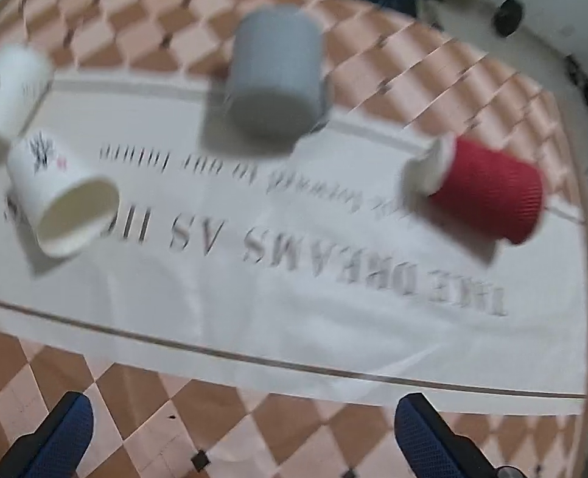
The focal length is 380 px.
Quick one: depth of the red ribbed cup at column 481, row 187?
28.9 centimetres.
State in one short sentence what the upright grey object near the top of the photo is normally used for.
It is normally used for holding drinks.
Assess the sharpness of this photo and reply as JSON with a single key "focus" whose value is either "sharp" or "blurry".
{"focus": "blurry"}
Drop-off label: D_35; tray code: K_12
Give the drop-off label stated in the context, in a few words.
Drop-off label D_35
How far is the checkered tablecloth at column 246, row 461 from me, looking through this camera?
23.3 centimetres.
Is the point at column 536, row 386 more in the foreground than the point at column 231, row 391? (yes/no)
No.
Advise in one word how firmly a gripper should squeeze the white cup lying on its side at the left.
Gently
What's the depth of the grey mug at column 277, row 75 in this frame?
25.7 centimetres.
